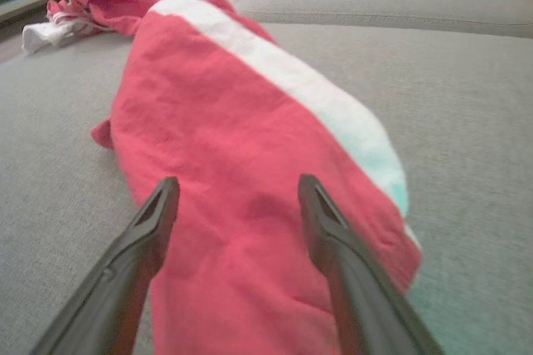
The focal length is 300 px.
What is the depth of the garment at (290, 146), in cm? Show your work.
True size ~ 11.2 cm
Opposite edges: (132, 193), (378, 121)
Apparent size = sqrt((378 - 132)**2 + (193 - 121)**2) = 256 px
Distance = focal length * true size / apparent size = 300 * 11.2 / 256 = 13.1 cm
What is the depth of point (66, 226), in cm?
18.5
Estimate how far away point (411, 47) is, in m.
0.280
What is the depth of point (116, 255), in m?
0.076
